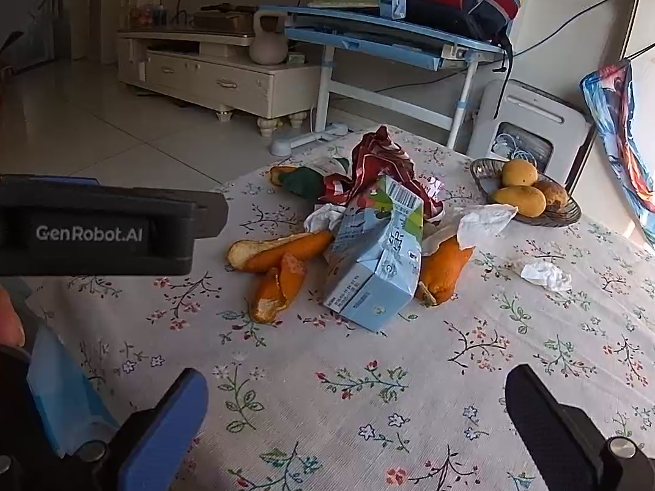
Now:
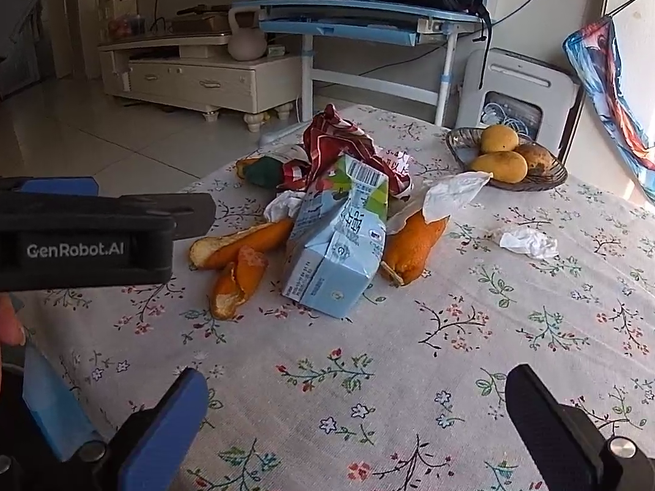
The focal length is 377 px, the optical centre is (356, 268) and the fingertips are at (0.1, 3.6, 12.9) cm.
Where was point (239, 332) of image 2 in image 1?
[278, 337]
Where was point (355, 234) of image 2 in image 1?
[397, 253]
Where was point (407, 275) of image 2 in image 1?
[438, 296]
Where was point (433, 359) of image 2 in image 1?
[461, 376]
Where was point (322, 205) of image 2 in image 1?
[365, 222]
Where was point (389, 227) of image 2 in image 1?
[423, 249]
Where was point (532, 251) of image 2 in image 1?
[549, 283]
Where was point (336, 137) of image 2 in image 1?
[380, 158]
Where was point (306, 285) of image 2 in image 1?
[350, 297]
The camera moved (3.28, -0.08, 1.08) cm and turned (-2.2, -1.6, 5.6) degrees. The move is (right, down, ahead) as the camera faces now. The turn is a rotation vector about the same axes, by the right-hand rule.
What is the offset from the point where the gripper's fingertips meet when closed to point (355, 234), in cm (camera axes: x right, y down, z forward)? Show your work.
In image 1: (397, 253)
Lens distortion: small
With the camera's turn undone = (397, 253) rotated by (2.2, 1.6, -5.6) degrees = (405, 234)
Parallax in x = 405 - 355 = 50 px
Pixels from centre = 405 - 356 = 49 px
Depth = (focal length × move right - pixels from centre × move ahead) / parallax = (377 × 3.28 - 49 × 1.08) / 50 = (1236.56 - 52.92) / 50 = 1183.64 / 50 = 23.7 cm
Right of the camera = (x - centre x) × depth / focal length = (355 - 356) × 23.7 / 377 = -0.1 cm
Down from the camera = (y - centre y) × depth / focal length = (234 - 268) × 23.7 / 377 = -2.1 cm
From the fingertips = (right, down, depth) - fingertips = (-0.1, -2.1, 23.7) - (0.1, 3.6, 12.9) = (-0.2, -5.7, 10.8) cm
Would the fingertips close on that exact spot? no
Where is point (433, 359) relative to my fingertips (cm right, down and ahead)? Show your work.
In image 1: (461, 376)
Lens distortion: too large to triangulate
Depth ≈ 21.2 cm
Right of the camera ≈ 4.5 cm
Down from the camera ≈ 5.3 cm
From the fingertips = (right, down, depth) - fingertips = (4.5, 5.3, 21.2) - (0.1, 3.6, 12.9) = (4.4, 1.7, 8.3) cm
Would the fingertips close on that exact spot? no
